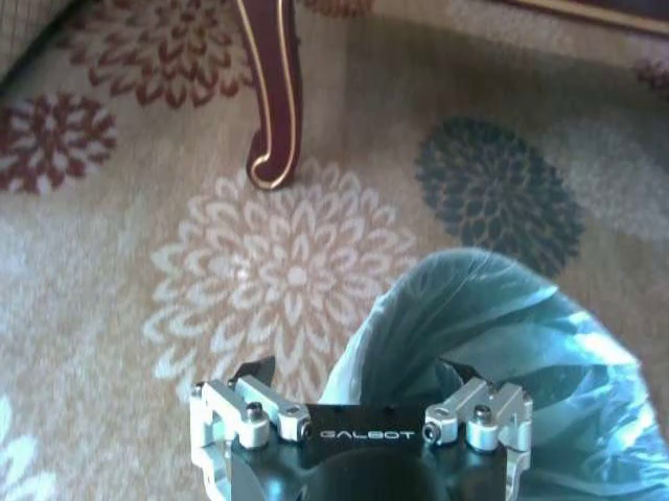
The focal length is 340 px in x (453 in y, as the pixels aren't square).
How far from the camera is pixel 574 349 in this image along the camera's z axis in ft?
0.93

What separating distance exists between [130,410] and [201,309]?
14.4 cm

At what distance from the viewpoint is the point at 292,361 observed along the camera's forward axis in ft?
1.75

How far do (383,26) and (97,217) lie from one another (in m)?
0.89

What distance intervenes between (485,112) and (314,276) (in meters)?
0.63

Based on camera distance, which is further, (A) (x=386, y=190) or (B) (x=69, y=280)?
(A) (x=386, y=190)

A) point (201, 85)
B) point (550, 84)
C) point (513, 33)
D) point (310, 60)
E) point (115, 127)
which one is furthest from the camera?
point (513, 33)

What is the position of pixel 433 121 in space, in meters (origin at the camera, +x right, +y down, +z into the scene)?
(0.244, -0.253, 0.877)

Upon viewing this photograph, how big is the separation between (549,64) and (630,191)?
16.97 inches

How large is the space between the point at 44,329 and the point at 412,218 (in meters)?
0.64

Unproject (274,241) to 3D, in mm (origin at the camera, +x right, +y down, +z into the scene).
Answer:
(-121, -15, 639)

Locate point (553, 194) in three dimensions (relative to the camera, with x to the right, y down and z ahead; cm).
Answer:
(50.8, -10.1, 79.9)

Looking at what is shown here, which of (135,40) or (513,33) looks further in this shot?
(513,33)

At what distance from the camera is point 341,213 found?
692 millimetres

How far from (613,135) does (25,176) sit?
1396 millimetres

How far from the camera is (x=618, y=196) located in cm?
82.8

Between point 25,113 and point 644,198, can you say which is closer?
point 25,113

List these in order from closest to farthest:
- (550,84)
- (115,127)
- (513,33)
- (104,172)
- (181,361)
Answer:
(181,361)
(104,172)
(115,127)
(550,84)
(513,33)

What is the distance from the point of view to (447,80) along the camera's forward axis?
3.184 ft

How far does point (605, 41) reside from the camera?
1.23 metres

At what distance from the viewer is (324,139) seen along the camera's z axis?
0.79 m

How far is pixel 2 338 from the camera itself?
19.24 inches

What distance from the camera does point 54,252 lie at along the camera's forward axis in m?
0.57
